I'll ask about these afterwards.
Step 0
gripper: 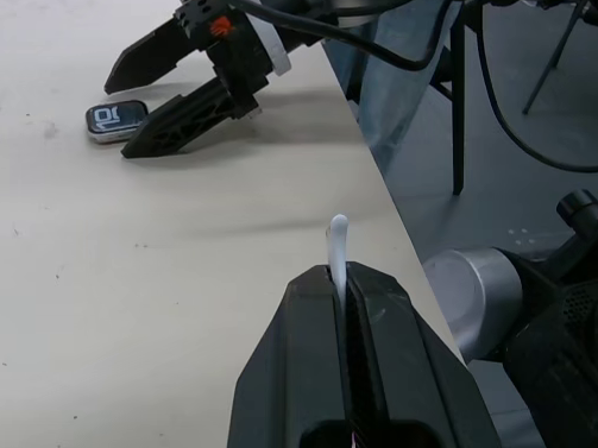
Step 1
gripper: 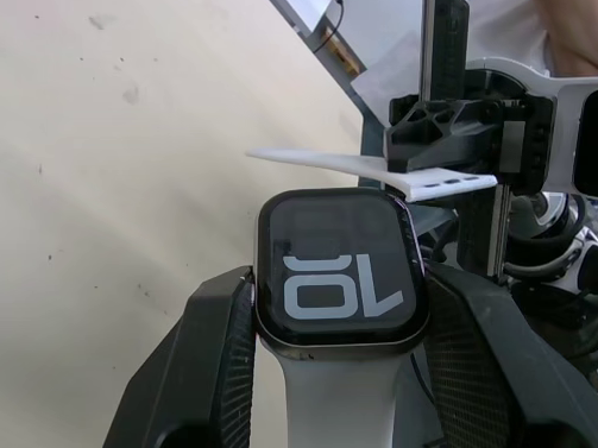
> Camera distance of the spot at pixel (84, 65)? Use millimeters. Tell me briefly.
Approximately 244mm.
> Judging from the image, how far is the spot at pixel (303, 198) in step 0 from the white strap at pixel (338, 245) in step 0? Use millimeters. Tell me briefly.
About 190mm.
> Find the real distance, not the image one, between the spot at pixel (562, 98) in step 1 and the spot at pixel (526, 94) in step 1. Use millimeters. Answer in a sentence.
My estimate is 12mm.
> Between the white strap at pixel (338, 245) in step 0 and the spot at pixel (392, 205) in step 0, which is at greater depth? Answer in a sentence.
I think the spot at pixel (392, 205) in step 0.
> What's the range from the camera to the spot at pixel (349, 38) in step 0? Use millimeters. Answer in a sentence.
It's about 266mm away.
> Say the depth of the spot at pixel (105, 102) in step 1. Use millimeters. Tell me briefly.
Maybe 242mm.
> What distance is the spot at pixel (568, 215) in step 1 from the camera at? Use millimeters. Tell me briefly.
Estimated at 291mm.
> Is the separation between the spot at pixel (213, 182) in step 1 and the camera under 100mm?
No.
